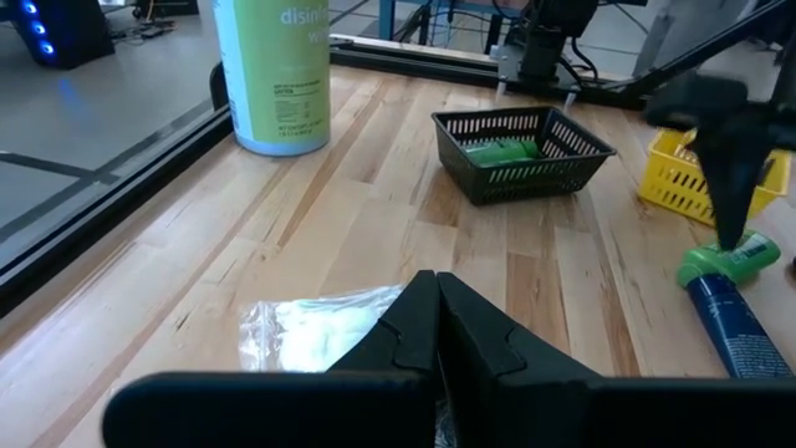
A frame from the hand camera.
I'm wondering how far the green bottle at 739,263 is from the black basket at 556,174. Roughly is fine. Don't use digits.
six inches
The black basket — real length? Roughly is fine. Don't use digits.
seven inches
